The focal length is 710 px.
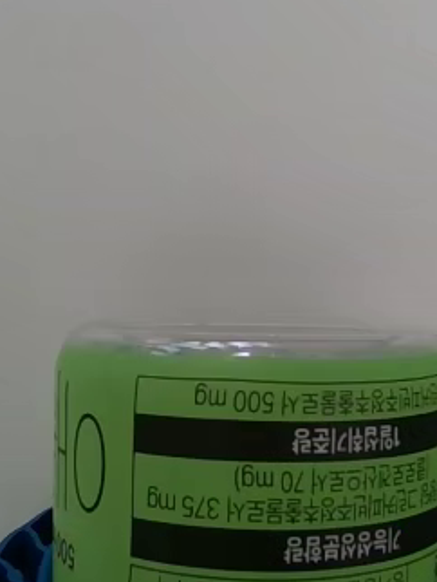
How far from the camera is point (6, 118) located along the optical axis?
0.187 metres

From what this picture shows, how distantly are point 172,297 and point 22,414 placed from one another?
0.155 feet

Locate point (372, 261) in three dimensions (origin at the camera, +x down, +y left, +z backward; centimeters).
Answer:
(-0.9, -4.5, -20.5)

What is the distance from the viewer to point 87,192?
188 mm

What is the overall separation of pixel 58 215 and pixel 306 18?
4.04 inches

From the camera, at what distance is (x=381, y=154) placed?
215 millimetres

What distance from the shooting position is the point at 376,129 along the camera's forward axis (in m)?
0.217

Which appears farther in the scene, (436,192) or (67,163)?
(436,192)

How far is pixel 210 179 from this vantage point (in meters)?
0.198

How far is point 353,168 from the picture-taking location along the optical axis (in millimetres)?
211

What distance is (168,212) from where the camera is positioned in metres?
0.192

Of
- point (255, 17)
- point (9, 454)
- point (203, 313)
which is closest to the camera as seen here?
point (9, 454)

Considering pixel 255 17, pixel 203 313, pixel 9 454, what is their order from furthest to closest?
pixel 255 17 > pixel 203 313 > pixel 9 454

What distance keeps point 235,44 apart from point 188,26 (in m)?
0.015

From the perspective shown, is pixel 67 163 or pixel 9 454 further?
pixel 67 163

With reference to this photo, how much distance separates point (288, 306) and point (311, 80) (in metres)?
0.073

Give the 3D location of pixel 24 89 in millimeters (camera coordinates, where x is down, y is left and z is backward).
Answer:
(-54, 52, -190)

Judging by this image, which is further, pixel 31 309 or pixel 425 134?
pixel 425 134

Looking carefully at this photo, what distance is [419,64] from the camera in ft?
0.749

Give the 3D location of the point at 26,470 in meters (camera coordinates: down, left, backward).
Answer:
(0.042, 0.045, -0.167)

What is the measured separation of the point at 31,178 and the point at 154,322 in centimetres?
4.9

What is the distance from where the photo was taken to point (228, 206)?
0.197 meters

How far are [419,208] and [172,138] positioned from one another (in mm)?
78
